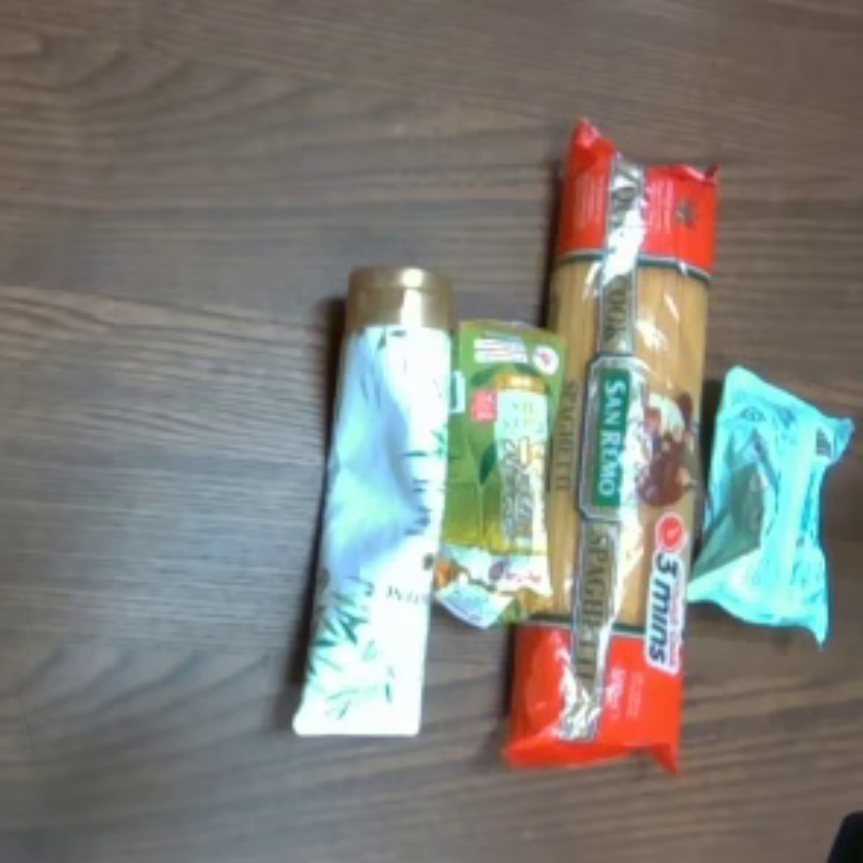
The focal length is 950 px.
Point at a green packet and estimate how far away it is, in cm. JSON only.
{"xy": [492, 583], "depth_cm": 42.8}
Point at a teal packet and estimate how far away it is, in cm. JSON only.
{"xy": [759, 571], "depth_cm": 46.6}
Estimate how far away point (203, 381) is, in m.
0.45
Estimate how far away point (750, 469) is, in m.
0.48
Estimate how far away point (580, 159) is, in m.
0.47
